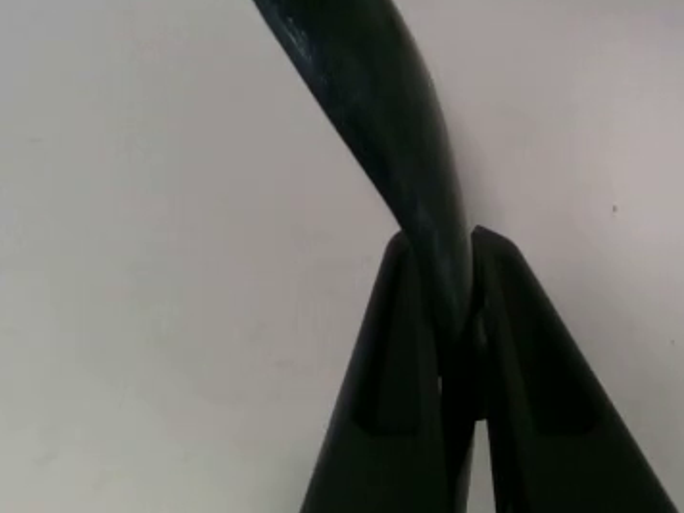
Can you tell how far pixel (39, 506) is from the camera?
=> Around 14.5 cm.
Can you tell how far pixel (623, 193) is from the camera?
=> Around 15.6 cm.
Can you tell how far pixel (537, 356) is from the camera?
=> Around 8.8 cm.
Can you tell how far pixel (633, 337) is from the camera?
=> Around 15.2 cm.
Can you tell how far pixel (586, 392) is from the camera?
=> Around 8.0 cm.
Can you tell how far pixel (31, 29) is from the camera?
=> Around 15.5 cm.
